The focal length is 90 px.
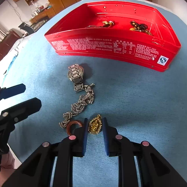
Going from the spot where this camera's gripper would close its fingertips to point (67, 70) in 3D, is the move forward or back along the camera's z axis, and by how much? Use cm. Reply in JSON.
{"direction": "forward", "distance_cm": 3.8}

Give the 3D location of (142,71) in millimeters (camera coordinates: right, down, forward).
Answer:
(83, -39, 131)

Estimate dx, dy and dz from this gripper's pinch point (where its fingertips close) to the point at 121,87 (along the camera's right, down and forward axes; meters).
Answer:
(0.039, -0.052, 0.002)

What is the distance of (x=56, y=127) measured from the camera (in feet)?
0.424

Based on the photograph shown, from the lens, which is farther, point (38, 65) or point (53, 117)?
point (38, 65)

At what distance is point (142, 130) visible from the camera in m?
0.101

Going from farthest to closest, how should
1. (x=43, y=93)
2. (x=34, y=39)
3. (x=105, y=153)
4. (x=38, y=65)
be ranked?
(x=34, y=39) → (x=38, y=65) → (x=43, y=93) → (x=105, y=153)

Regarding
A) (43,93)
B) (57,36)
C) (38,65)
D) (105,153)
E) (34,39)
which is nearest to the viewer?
(105,153)

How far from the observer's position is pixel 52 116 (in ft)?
0.450

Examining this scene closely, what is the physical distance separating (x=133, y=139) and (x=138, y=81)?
88 mm

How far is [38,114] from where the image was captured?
14.5cm

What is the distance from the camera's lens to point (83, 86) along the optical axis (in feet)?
0.465

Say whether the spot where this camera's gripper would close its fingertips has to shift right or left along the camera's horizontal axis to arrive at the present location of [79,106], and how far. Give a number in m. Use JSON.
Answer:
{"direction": "left", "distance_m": 0.024}

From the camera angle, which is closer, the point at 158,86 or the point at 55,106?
the point at 158,86

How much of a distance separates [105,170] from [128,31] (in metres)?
0.192

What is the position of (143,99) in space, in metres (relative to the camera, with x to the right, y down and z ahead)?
(0.074, 0.008, 0.116)

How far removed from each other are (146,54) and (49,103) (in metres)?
0.183

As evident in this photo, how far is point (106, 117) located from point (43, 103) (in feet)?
0.391

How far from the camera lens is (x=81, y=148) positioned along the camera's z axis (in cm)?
6.6

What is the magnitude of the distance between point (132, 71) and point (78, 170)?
18.5 cm

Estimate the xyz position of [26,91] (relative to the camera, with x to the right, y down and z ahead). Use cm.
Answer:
(-16.6, -0.8, 17.5)

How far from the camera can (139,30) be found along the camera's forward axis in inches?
6.19

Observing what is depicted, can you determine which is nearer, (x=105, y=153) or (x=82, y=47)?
(x=105, y=153)

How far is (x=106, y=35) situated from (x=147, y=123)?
136mm

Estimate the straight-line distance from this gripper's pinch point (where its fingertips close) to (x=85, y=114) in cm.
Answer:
2.0

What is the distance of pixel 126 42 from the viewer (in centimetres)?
10.3

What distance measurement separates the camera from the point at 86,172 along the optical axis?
9.4 cm
